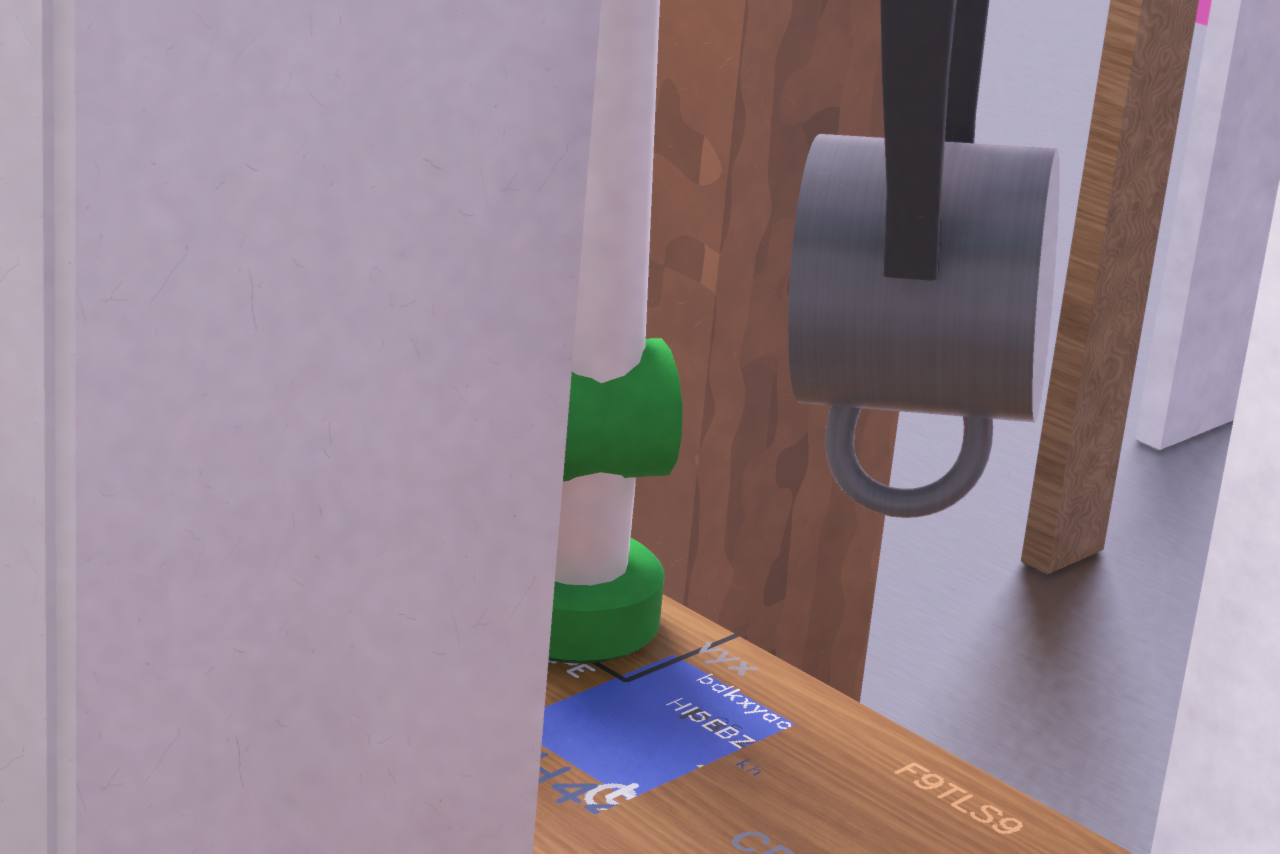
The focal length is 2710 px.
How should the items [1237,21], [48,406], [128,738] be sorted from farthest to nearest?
[1237,21] > [128,738] > [48,406]

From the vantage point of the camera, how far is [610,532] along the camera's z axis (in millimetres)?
1300

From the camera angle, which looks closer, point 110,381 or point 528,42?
point 110,381

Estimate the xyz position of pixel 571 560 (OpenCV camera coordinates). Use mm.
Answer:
(-33, 64, 1301)

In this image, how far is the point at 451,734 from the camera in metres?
0.888

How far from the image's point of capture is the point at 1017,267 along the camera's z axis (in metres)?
0.859

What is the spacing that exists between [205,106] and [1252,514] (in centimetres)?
196.3

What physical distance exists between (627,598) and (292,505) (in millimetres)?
521

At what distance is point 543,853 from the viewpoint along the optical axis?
115.6 cm

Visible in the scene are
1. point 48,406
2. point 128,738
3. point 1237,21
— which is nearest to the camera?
point 48,406

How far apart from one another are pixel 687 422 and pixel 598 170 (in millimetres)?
1248

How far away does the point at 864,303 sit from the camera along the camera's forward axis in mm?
870

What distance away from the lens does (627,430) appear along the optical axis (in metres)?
1.269

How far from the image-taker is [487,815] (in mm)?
919

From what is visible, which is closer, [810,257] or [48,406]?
[48,406]

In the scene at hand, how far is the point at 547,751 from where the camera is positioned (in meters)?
1.232

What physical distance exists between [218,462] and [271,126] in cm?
9.8

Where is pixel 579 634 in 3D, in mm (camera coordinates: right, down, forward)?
(-29, 99, 1297)

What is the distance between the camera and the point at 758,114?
7.771ft

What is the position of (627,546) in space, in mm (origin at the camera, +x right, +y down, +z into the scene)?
(-6, 58, 1317)

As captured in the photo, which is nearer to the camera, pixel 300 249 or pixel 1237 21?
pixel 300 249

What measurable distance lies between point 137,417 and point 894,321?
25.9 cm

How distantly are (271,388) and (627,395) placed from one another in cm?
50.9
